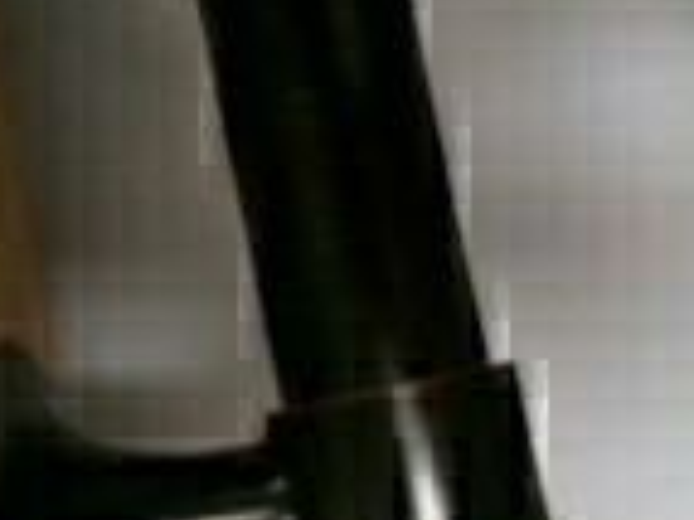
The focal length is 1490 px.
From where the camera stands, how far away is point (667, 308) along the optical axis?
22.8 centimetres

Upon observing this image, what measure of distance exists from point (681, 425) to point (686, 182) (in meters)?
0.036

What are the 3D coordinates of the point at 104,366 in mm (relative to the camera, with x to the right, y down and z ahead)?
(-38, 17, 235)

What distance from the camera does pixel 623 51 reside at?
0.761ft

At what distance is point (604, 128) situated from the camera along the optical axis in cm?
23.1

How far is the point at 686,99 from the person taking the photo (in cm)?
23.0

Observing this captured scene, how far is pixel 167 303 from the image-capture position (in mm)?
235

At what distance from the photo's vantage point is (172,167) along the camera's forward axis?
237 mm

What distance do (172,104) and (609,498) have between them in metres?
0.091

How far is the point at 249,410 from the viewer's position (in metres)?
0.233

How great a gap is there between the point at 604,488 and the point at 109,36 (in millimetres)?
105

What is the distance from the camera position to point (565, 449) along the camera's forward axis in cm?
22.8

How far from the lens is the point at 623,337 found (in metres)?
0.229

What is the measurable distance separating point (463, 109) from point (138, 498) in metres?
0.115

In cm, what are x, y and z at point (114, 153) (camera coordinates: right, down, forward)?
(-3.7, -1.7, 23.8)

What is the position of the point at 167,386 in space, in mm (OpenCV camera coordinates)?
(-28, 20, 234)
